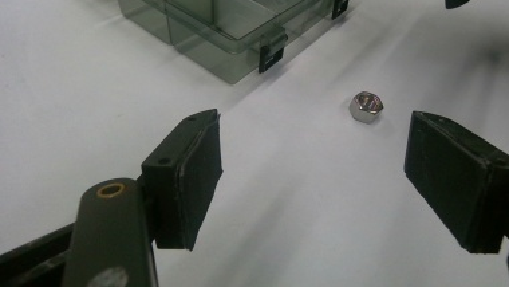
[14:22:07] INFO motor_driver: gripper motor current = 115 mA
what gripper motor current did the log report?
the log reported a gripper motor current of 115 mA.
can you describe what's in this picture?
a robot gripper's two dark fingers are open above a white surface, with a silver hex nut between and beyond them and part of a see-through greenish plastic box at the top.
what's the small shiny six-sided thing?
it's a metal hex nut.
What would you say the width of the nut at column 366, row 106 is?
2.4 cm
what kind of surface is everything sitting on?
it's a plain, smooth white or pale grey surface.
